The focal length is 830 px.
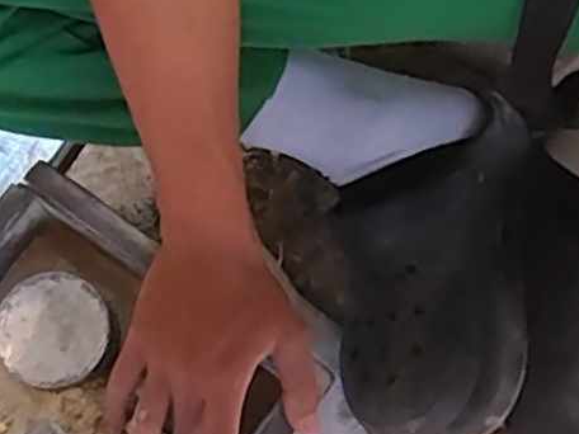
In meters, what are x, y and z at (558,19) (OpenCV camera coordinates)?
(0.127, -0.094, 0.423)

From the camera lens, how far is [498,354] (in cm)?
52.0

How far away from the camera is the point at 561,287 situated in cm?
55.9

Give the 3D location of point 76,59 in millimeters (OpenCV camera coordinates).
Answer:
(-120, -89, 461)

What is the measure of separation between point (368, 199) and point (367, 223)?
16 millimetres

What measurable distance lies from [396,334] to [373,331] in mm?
27

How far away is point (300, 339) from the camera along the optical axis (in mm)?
482

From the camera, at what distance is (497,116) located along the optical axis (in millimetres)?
580

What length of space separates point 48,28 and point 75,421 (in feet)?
0.787

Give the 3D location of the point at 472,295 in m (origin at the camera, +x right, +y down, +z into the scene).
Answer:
(0.114, 0.050, 0.534)

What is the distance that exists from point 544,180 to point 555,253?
0.172ft

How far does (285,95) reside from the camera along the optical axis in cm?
52.9

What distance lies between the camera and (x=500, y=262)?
21.92 inches

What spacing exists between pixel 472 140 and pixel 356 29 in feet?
0.413

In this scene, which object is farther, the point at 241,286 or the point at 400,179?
the point at 400,179

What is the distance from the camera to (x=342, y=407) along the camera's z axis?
0.598m

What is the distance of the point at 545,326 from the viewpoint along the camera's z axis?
55.7 centimetres

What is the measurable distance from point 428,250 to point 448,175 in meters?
0.054

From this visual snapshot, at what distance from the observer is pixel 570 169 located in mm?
590
